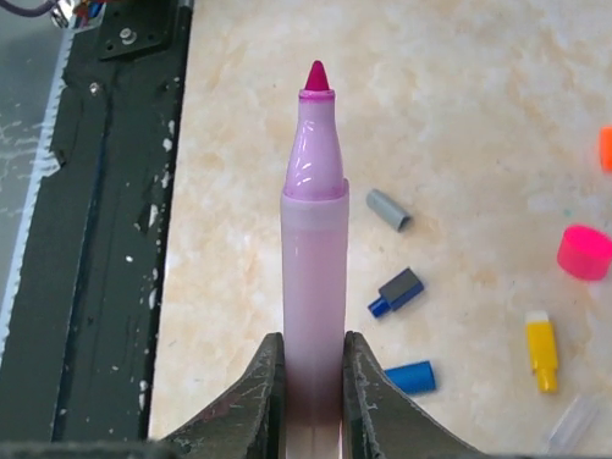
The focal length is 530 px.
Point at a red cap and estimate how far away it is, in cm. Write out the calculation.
Location: (585, 247)
Edge pixels: (561, 242), (610, 264)
Size in the image = √((610 − 561)² + (264 − 242)²) = 54 px
Actual size ≈ 2.5 cm
Depth = focal length × actual size / size in the image = 530 × 2.5 / 54 = 24.5 cm
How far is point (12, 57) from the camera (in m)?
0.495
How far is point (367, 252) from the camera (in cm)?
32.5
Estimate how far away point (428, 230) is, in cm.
31.9
